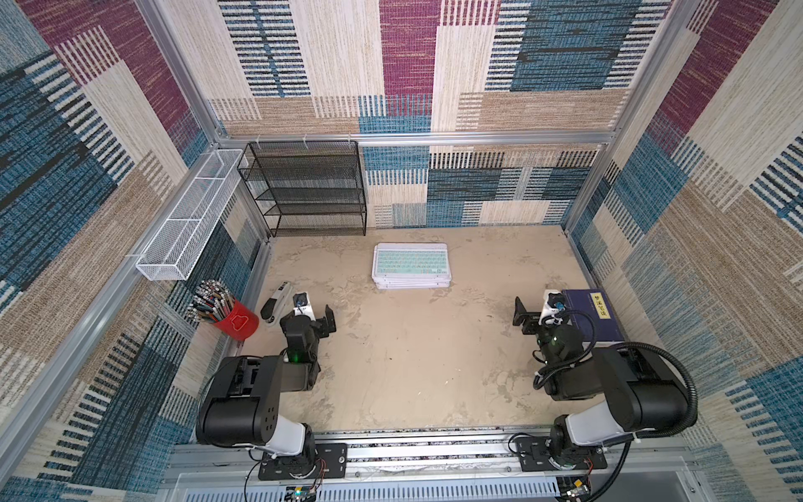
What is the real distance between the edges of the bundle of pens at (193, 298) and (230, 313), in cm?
10.0
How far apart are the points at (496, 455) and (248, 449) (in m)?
0.571
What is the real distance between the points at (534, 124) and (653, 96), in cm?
29.2
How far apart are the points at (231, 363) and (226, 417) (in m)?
0.083
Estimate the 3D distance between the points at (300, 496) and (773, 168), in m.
1.147
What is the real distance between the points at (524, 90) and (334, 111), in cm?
52.9
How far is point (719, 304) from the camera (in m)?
0.672
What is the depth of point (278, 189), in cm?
110.8
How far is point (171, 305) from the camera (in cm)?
77.8
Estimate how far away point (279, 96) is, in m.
0.866
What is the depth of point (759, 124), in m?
0.584
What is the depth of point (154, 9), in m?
0.697
